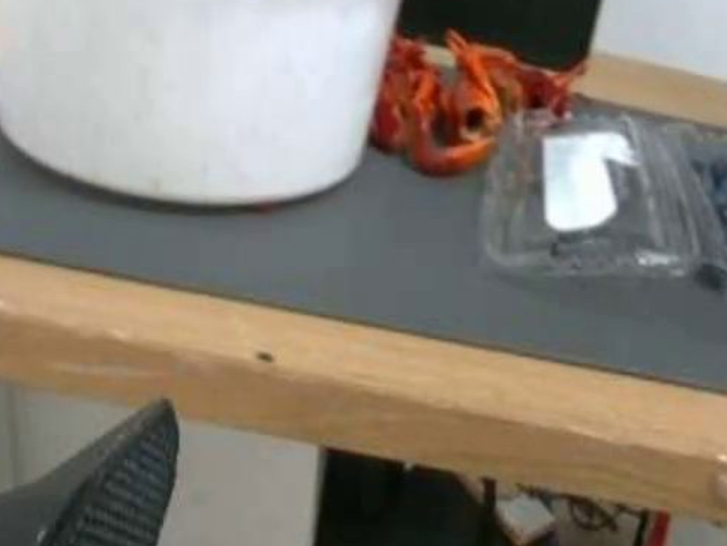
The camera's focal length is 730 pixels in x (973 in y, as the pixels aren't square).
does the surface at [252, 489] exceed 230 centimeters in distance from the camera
no
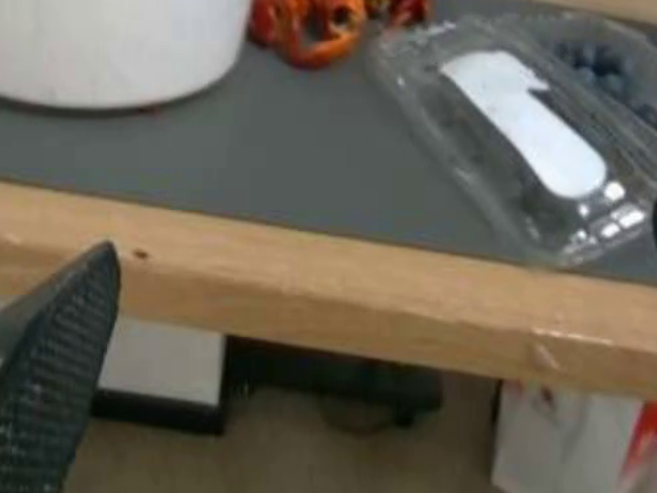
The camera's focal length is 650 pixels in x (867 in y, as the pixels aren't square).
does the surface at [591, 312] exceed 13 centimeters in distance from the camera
yes
